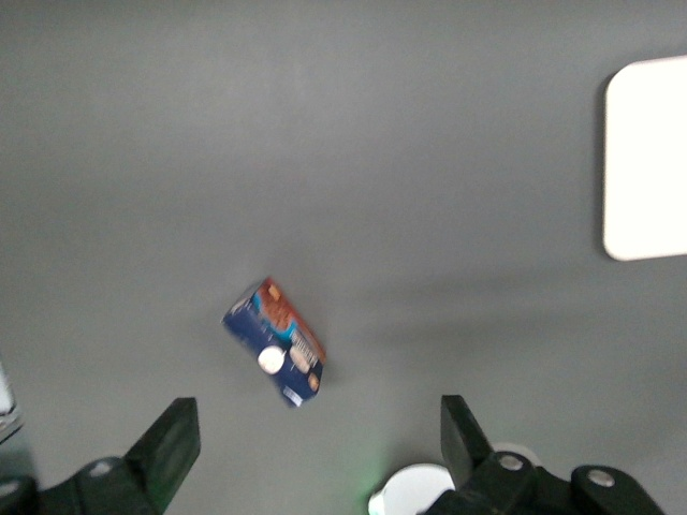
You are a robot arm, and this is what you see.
- Euclidean distance the surface at <309, 262> to the surface at <81, 147>: 12.7 in.
- estimated 3D distance, the surface at <541, 433> to the surface at <588, 481>: 25.4 in.
- camera depth of the surface at <81, 147>: 20.5 in.
